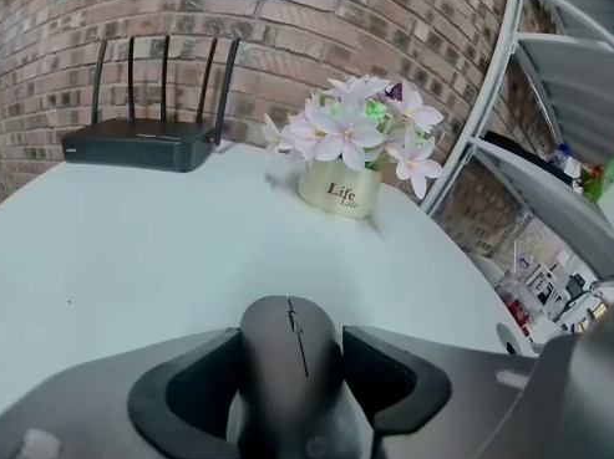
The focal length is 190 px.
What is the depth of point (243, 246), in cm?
17.3
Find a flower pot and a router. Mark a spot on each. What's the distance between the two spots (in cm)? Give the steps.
Flower pot: pixel (340, 187), depth ≈ 25.0 cm
Router: pixel (136, 147), depth ≈ 21.3 cm
Offset in the image plane ≈ 29.9 cm
Depth offset = 25.0 - 21.3 = 3.7 cm
Total distance = sqrt(offset in the image plane^2 + depth offset^2) = sqrt(29.9^2 + 3.7^2) = 30.1 cm
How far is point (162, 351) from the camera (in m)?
0.071
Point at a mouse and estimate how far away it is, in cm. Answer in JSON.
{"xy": [298, 409], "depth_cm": 7.6}
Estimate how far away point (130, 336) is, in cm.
8.7
